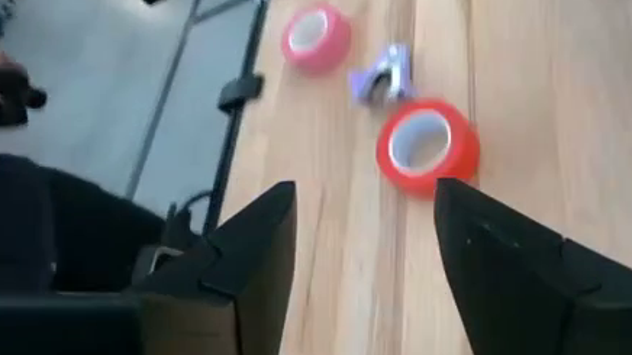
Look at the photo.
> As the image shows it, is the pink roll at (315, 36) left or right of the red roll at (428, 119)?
left
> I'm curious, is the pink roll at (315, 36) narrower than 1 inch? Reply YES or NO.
NO
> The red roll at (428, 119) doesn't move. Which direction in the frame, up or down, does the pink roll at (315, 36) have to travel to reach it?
down
